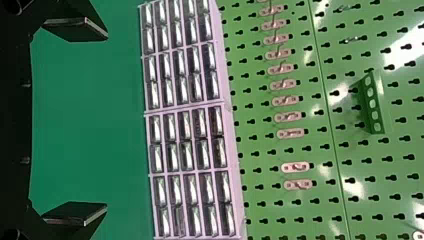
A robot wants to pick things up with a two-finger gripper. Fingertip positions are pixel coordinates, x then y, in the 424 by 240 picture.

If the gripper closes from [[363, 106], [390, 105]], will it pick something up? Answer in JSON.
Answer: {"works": true}

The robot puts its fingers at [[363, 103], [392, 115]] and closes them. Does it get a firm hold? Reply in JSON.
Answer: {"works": true}

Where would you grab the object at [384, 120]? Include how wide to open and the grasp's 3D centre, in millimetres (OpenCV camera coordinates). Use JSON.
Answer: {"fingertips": [[363, 107], [388, 101]], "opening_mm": 57, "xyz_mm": [420, -46, 552]}

